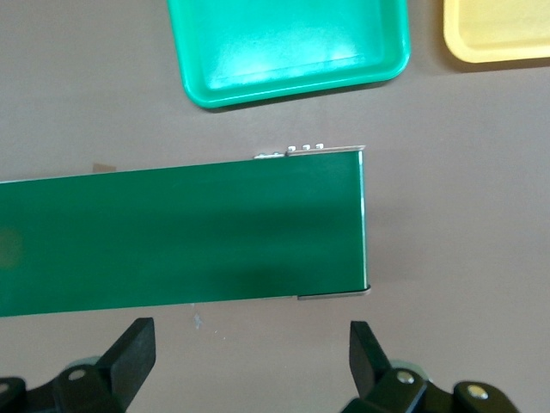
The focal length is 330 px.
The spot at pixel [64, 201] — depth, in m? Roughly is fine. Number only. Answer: 0.34
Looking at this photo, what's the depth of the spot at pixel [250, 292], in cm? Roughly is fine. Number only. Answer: 36
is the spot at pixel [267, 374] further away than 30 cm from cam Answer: yes
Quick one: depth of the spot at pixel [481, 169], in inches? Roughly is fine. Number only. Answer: 16
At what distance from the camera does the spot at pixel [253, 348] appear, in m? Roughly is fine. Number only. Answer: 0.45
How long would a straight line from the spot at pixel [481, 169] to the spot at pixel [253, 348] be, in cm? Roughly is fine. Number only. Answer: 37
